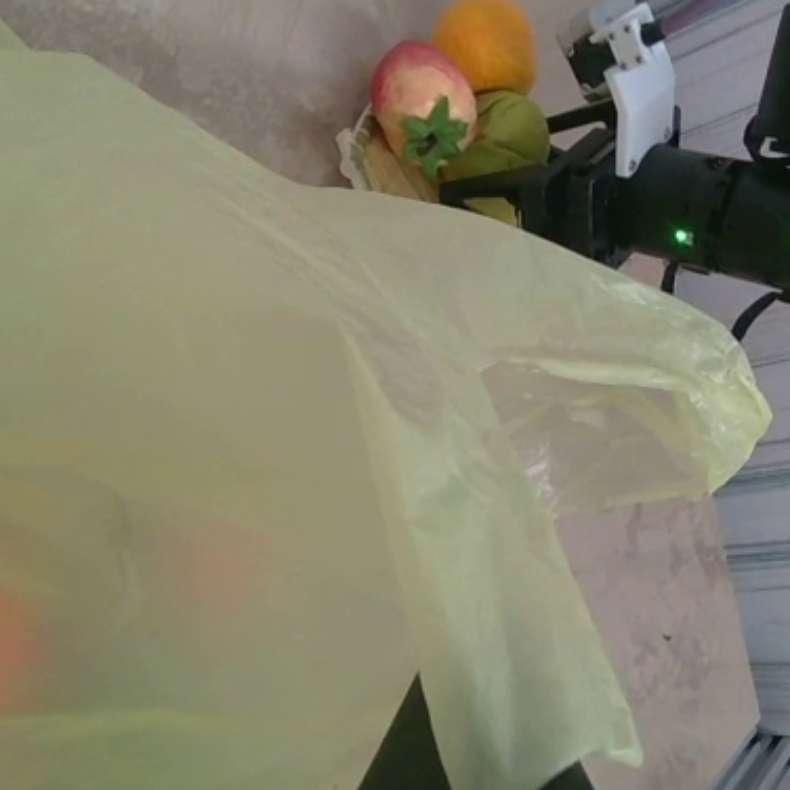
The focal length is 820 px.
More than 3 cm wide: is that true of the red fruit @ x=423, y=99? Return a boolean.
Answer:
true
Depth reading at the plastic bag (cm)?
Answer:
30.2
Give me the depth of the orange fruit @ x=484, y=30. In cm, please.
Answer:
45.7
